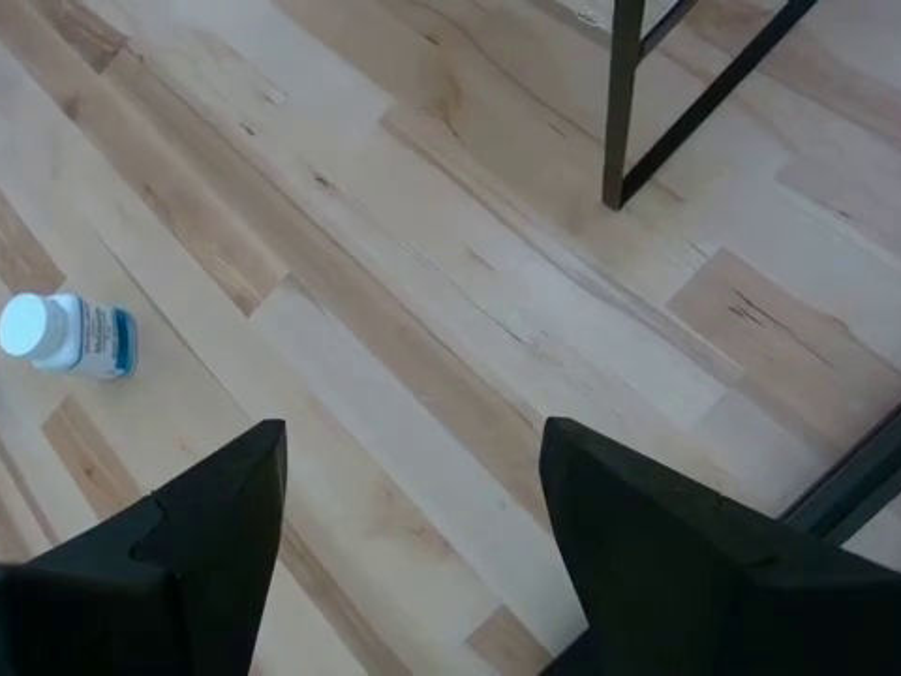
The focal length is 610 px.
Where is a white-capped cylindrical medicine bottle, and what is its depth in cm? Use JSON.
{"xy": [72, 335], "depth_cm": 38.4}
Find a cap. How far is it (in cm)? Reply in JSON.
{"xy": [34, 320], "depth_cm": 36.8}
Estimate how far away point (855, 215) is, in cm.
30.5
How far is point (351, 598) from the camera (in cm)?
35.7
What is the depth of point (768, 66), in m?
0.330
